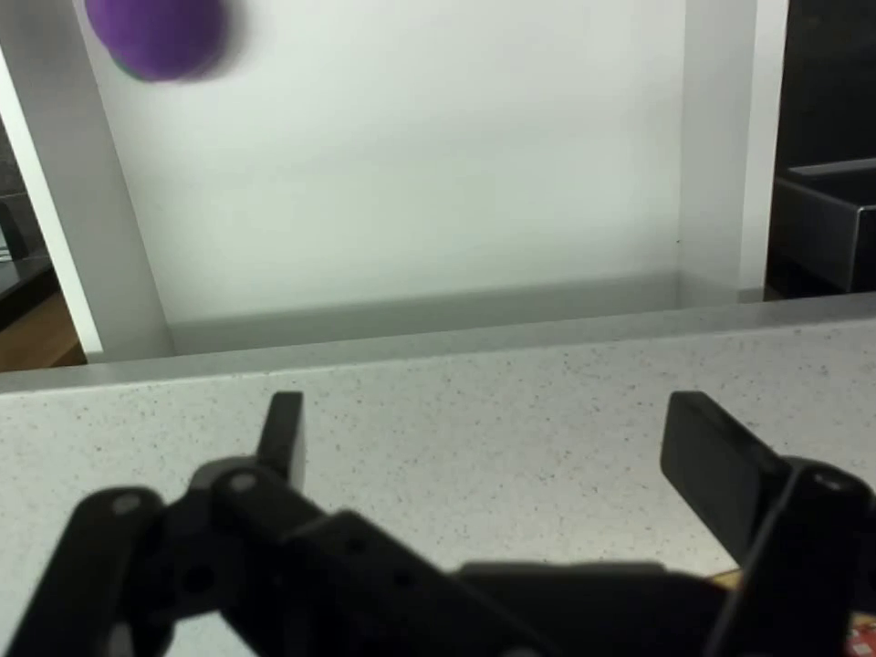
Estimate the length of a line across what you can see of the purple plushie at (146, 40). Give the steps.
True size ≈ 7.0 cm
Opposite edges: (100, 40), (224, 40)
Size in the image = 224 − 100 = 124 px
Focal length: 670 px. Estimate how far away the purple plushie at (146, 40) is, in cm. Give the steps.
Distance = focal length × true size / size in the image = 670 × 7.0 / 124 = 37.8 cm
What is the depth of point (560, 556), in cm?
35.3
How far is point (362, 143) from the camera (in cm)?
43.5
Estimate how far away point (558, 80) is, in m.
0.41
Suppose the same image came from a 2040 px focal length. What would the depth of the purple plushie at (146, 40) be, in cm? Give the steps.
Distance = focal length × true size / size in the image = 2040 × 7.0 / 124 = 115.2 cm
